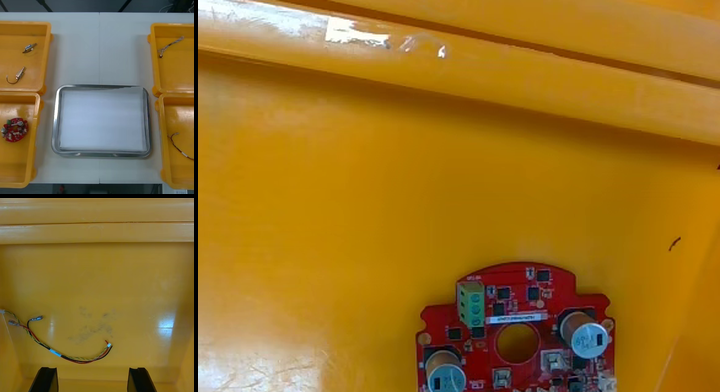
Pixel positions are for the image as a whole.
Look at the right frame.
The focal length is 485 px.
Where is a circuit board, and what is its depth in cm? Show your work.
Pixel: (515, 353)
Edge pixels: (417, 358), (613, 354)
Size in pixels = √((613 − 417)² + (358 − 354)²) = 196 px
Real size ≈ 9.1 cm
Distance from the camera = focal length × real size / size in pixels = 485 × 9.1 / 196 = 22.5 cm
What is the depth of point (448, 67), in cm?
12.7
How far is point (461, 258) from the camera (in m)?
0.212
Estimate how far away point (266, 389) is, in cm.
22.5
